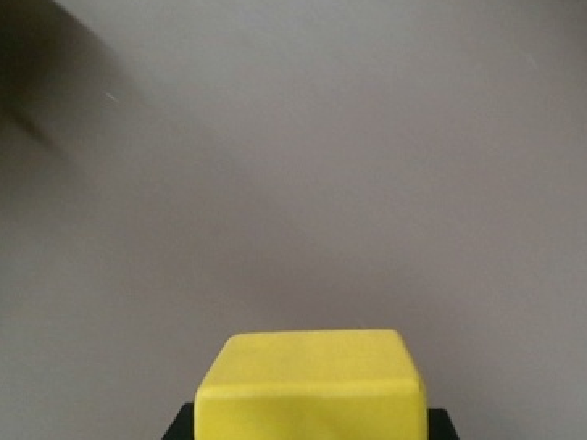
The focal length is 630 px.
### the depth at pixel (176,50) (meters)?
0.507

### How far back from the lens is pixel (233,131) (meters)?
0.510

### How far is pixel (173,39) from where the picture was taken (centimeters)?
50.7

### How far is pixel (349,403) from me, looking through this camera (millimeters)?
140

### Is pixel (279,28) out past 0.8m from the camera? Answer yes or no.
no

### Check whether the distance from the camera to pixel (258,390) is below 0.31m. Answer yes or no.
yes

